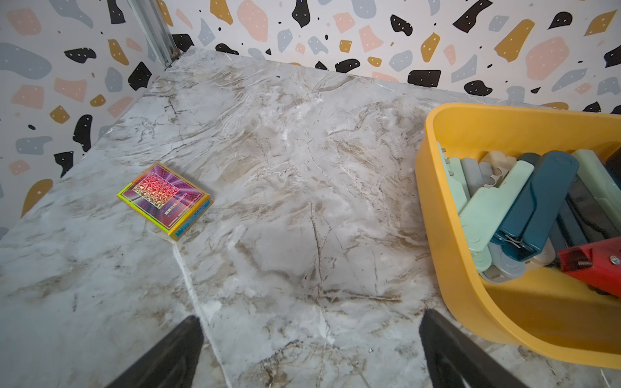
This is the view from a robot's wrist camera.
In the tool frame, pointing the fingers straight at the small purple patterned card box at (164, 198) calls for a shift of 16.4 cm to the left and 2.1 cm down.
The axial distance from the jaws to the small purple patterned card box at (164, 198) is 16.3 cm.
